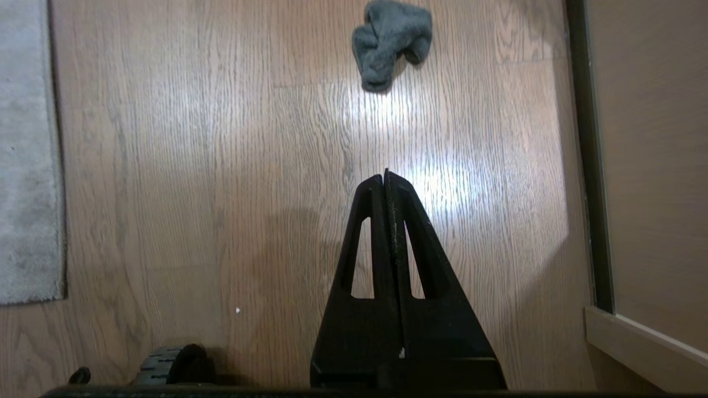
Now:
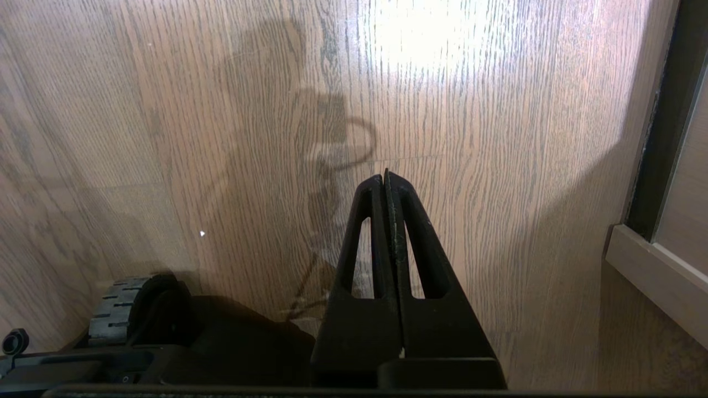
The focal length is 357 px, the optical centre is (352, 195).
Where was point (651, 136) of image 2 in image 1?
[591, 230]
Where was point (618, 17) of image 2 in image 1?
[542, 150]
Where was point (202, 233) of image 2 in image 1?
[238, 310]
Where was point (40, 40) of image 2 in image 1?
[158, 163]
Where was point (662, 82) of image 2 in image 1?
[586, 190]
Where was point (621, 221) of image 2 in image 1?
[591, 303]
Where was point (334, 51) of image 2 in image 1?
[351, 170]
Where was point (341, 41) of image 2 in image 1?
[356, 164]
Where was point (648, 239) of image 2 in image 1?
[611, 311]
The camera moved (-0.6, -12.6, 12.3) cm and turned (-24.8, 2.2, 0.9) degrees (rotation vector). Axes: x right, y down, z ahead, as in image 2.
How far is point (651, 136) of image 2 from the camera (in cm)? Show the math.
Match in image 1: (591, 230)
Lens distortion: too large to triangulate
Estimated depth: about 44.3 cm
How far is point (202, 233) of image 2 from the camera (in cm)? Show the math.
Match in image 1: (238, 310)
Lens distortion: small
Corrected for the turn = (238, 310) rotated by (24.8, -2.2, -0.9) degrees = (228, 154)
Parallax in y = 154 - 233 = -79 px
Pixels from centre = 154 - 195 = -41 px
Depth = (focal length * move down - pixels from centre * move ahead) / parallax = (357 * (-12.6) - (-41) * 12.3) / (-79) = (-4498.2 - (-504.3)) / (-79) = -3993.9 / (-79) = 50.6 cm
